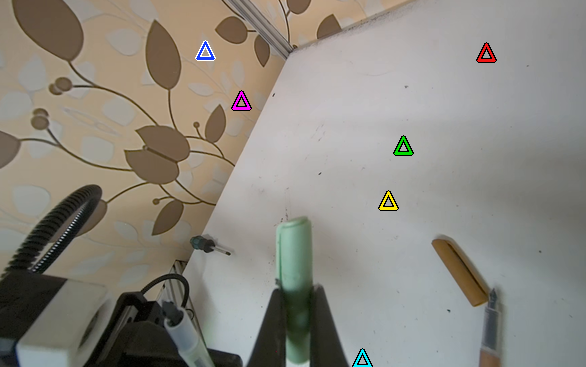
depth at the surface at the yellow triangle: 291mm
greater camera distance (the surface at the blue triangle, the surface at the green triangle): The surface at the blue triangle
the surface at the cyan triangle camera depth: 250mm
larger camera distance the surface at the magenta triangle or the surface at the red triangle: The surface at the magenta triangle
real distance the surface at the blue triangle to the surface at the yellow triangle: 639mm
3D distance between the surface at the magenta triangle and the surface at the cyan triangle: 686mm
